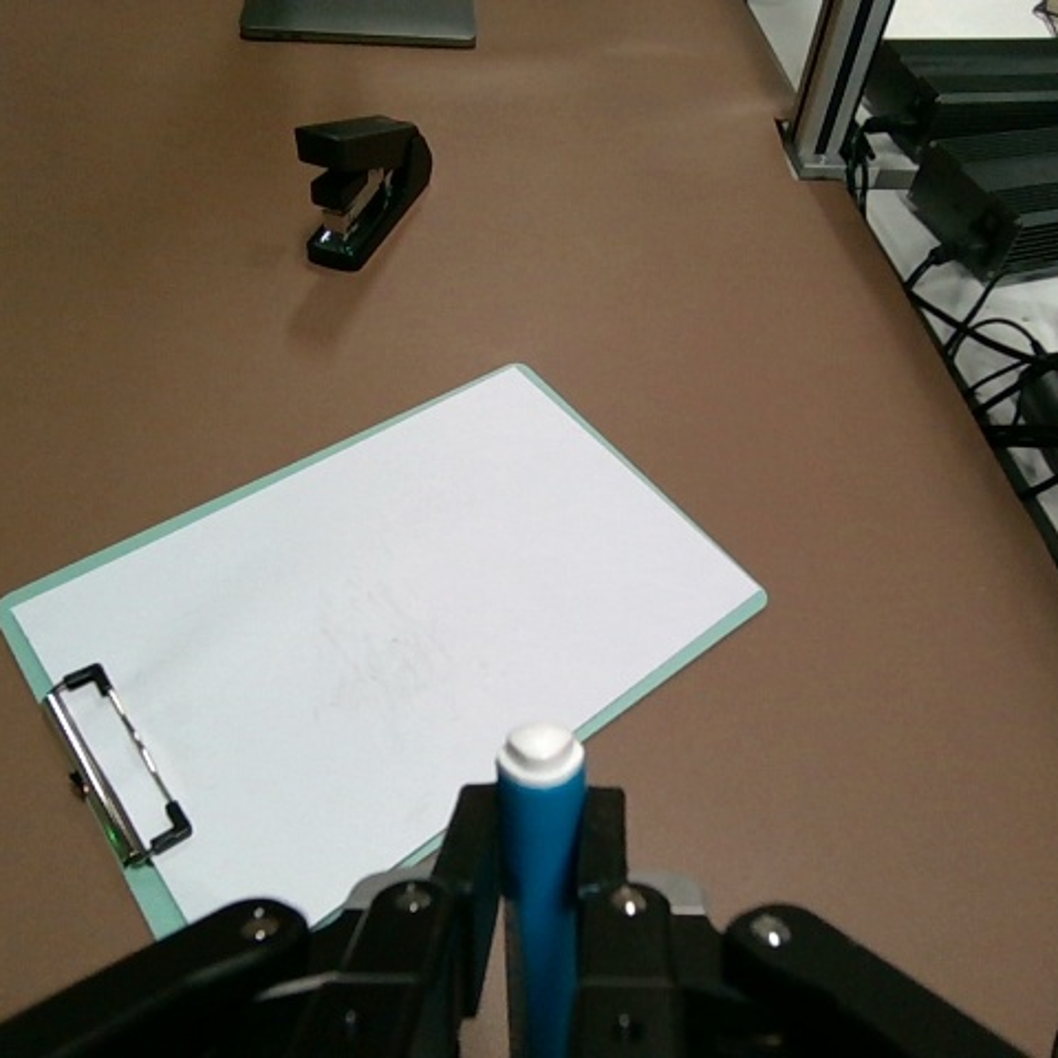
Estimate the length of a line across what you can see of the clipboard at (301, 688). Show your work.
Physical size ≈ 30.6 cm
Edges: (87, 794), (672, 506)
Apparent size = √((672 − 87)² + (794 − 506)²) = 652 px
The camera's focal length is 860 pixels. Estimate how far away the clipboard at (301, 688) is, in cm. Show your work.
Depth = focal length × physical size / apparent size = 860 × 30.6 / 652 = 40.4 cm
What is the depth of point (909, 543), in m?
0.483
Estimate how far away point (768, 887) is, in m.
0.358
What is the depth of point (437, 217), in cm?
62.6
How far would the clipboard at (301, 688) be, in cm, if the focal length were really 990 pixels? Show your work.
Depth = focal length × physical size / apparent size = 990 × 30.6 / 652 = 46.5 cm
